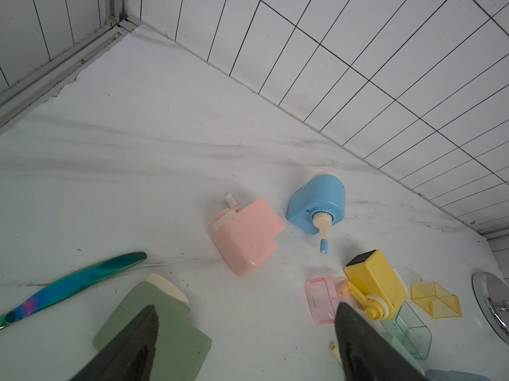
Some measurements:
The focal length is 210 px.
(1) How far forward until the jaws are level with the iridescent knife seen at (54, 289)?
Solution: 7.4 cm
(2) right shift needed to reach the iridescent knife seen at (54, 289)?
Solution: no
